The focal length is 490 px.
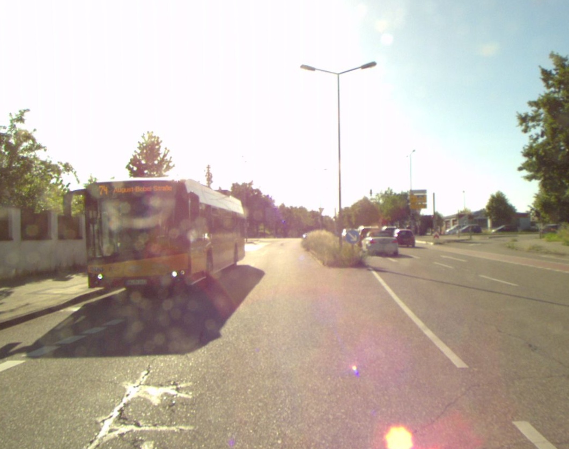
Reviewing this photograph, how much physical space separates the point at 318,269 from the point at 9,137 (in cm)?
1112

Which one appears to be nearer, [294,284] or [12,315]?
[12,315]

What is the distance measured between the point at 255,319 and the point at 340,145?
14.0 m

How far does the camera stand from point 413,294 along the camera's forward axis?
1164 cm

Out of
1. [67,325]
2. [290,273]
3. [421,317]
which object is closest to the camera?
[421,317]

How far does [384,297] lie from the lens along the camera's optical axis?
441 inches

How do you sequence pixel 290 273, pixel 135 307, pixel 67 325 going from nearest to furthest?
1. pixel 67 325
2. pixel 135 307
3. pixel 290 273

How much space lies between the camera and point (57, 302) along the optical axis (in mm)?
11408

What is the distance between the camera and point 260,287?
14.1 metres

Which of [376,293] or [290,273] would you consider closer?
[376,293]

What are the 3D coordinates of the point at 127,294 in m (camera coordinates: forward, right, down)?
(13.80, -4.43, 1.98)

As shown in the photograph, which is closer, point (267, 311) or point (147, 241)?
point (267, 311)

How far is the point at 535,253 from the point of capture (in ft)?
88.9

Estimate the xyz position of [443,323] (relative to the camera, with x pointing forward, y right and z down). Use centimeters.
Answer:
(811, 266, 168)

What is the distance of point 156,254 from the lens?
37.6 feet

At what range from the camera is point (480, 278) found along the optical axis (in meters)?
15.1

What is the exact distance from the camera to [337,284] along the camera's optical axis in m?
13.7

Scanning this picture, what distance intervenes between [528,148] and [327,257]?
59.7 feet

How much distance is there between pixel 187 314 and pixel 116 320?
4.59 feet

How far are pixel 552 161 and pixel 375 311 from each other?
978 inches

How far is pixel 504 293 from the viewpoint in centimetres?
1164

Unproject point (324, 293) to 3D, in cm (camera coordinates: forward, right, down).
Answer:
(1196, 99, 172)

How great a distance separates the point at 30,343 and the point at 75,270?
12049mm
